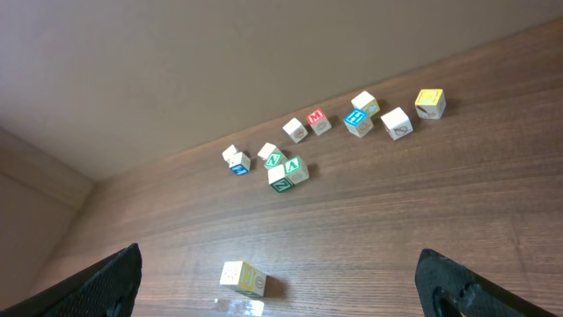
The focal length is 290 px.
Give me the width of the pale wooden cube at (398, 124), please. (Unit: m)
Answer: 0.032 m.
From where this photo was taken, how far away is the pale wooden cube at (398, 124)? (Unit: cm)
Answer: 40.7 cm.
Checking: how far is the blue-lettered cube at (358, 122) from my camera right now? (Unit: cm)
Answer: 44.7 cm.
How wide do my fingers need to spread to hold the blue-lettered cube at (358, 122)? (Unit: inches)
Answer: 1.5 in.
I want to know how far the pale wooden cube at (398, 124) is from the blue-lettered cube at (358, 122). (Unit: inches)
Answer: 2.4 in.
